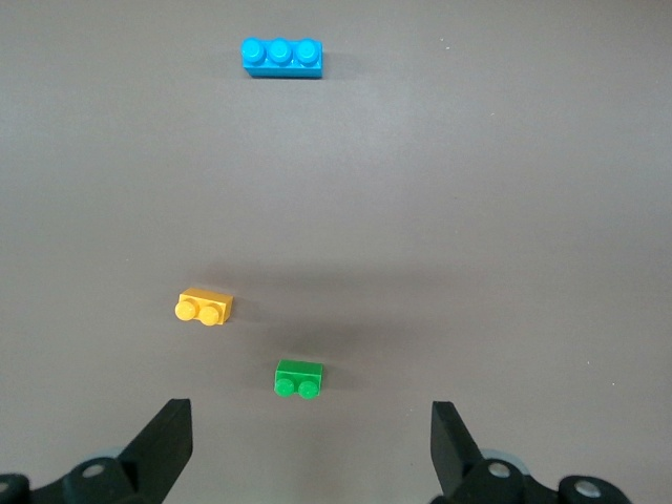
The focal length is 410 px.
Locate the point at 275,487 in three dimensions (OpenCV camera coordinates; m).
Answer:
(-0.100, 0.362, 0.632)

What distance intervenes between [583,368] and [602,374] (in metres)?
0.031

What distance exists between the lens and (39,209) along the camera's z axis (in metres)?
0.552

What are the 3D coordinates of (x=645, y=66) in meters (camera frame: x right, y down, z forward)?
(0.392, -0.244, 0.518)

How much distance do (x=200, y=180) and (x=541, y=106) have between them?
1.511ft

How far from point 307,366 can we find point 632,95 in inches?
22.24

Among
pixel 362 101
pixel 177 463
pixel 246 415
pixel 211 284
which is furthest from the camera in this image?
pixel 246 415

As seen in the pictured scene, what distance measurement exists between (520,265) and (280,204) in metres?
0.342

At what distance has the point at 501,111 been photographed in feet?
1.733

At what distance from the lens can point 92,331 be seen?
23.02 inches

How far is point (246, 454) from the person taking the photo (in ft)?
2.038

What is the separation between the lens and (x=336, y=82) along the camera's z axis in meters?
0.523

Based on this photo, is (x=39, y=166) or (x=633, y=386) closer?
(x=39, y=166)

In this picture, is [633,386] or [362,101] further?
[633,386]

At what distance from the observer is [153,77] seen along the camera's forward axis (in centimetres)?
52.1

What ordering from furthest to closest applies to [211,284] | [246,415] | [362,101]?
1. [246,415]
2. [211,284]
3. [362,101]

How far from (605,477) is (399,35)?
28.24 inches

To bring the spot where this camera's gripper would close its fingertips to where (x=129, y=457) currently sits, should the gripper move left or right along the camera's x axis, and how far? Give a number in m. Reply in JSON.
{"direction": "left", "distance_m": 0.049}

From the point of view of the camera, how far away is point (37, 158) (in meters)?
0.540

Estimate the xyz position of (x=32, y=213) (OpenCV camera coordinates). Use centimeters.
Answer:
(-42.2, -5.9, 55.3)

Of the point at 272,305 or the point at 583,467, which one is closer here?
the point at 272,305

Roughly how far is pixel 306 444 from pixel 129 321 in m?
0.319

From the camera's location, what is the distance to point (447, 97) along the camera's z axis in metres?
0.525

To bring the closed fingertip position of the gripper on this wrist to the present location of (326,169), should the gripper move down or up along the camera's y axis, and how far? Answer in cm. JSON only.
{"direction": "up", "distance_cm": 17.8}

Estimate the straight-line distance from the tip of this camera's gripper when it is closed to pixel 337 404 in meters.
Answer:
0.469

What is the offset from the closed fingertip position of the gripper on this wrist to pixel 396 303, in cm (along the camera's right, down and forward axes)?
(9.1, 0.5, 41.2)

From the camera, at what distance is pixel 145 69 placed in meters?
0.520
